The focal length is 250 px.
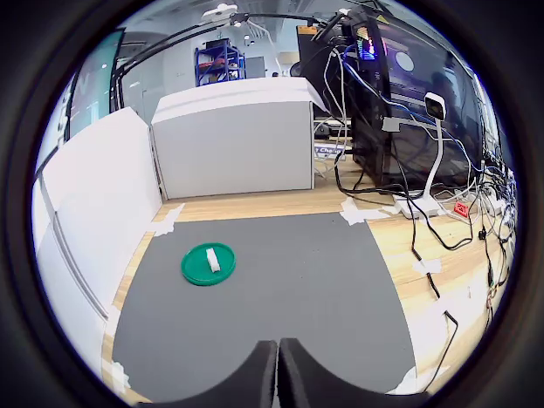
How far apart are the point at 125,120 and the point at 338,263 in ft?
1.52

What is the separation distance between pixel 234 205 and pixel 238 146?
119mm

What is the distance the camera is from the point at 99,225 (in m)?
0.28

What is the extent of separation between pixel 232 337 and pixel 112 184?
0.31 metres

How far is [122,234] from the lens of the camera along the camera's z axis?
352 millimetres

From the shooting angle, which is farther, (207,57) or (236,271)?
(207,57)

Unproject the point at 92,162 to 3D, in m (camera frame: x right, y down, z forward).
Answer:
(-0.286, -0.069, 0.265)

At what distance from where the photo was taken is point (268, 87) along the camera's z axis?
44.2 centimetres

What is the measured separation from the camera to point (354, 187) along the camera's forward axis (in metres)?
0.51

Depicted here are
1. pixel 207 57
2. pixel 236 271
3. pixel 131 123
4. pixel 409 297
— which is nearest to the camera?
pixel 409 297

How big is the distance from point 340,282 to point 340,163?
41.6 centimetres

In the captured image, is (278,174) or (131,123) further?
(278,174)

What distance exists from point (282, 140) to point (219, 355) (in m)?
0.40

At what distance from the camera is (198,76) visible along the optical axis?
3.70m

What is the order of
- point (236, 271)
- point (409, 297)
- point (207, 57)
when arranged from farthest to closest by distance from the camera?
1. point (207, 57)
2. point (236, 271)
3. point (409, 297)

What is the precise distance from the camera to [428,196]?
1.345 feet

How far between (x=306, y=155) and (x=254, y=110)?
13.8cm

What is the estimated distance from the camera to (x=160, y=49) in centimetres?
37.7

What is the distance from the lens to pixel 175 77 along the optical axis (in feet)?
12.04

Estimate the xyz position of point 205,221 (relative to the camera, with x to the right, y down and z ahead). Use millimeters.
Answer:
(-124, 33, 454)

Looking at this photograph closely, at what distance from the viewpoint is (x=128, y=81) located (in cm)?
282.8

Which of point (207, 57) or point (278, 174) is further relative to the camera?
point (207, 57)

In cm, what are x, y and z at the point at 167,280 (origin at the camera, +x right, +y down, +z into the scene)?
(-15.8, 11.4, 32.3)
